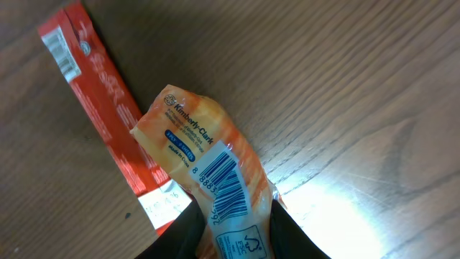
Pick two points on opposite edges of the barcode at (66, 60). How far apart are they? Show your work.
Actual span ≈ 3.1 cm
Endpoints: (50, 32), (76, 76)
Span in pixels = √((76 - 50)² + (76 - 32)²) = 51 px
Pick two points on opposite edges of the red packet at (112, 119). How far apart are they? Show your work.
Actual span ≈ 2.8 cm
Endpoints: (97, 129), (136, 106)
Span in pixels = √((136 - 97)² + (129 - 106)²) = 45 px
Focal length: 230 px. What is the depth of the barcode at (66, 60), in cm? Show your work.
Distance from the camera = focal length · actual span / span in pixels = 230 · 3.1 / 51 = 14.0 cm
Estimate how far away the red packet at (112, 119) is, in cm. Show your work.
Distance from the camera = focal length · actual span / span in pixels = 230 · 2.8 / 45 = 14.3 cm
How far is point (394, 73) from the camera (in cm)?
14.8
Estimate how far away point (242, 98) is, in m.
0.150
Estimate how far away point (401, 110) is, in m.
0.150
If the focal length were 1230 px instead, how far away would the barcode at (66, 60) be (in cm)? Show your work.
Distance from the camera = focal length · actual span / span in pixels = 1230 · 3.1 / 51 = 74.8 cm
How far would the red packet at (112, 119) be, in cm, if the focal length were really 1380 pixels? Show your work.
Distance from the camera = focal length · actual span / span in pixels = 1380 · 2.8 / 45 = 85.9 cm
